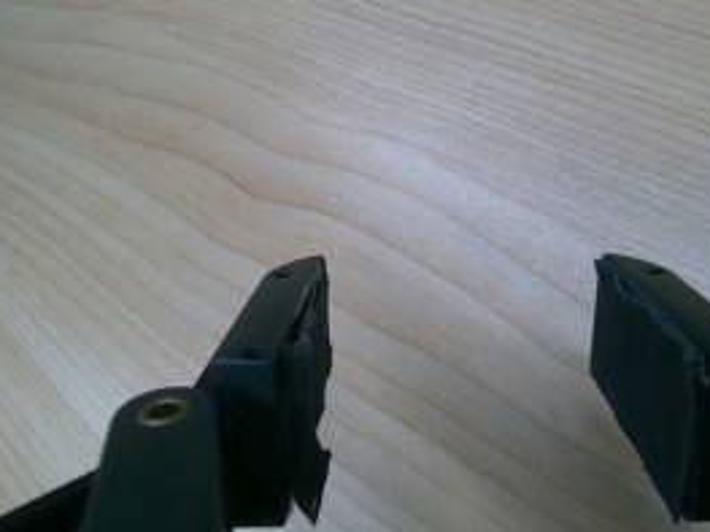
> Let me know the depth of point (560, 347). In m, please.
0.120
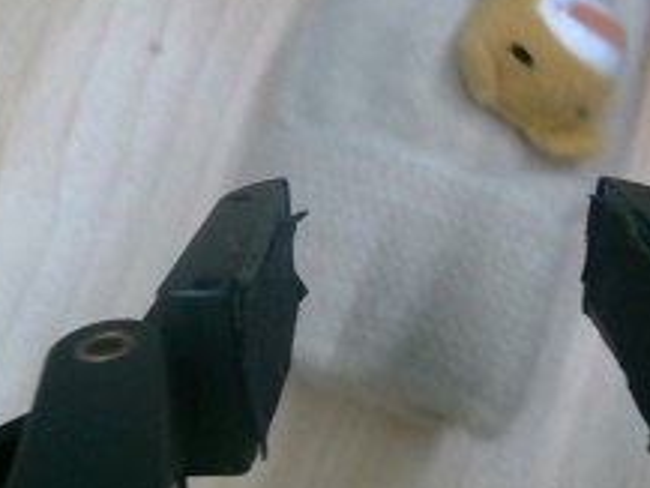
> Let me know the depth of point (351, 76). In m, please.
0.166
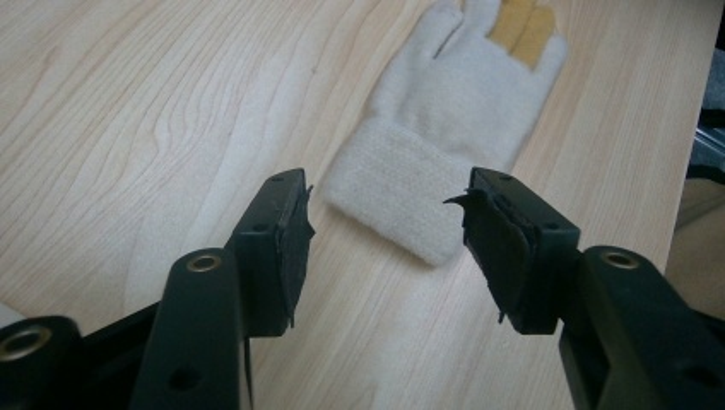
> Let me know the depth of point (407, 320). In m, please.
0.182
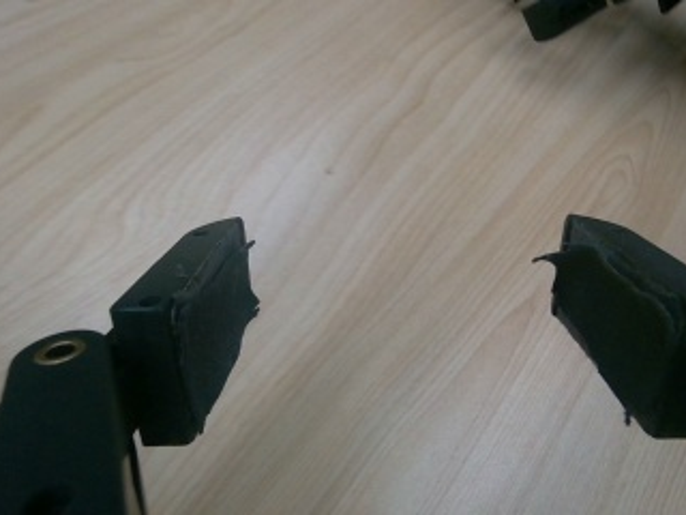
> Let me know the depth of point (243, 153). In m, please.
0.227
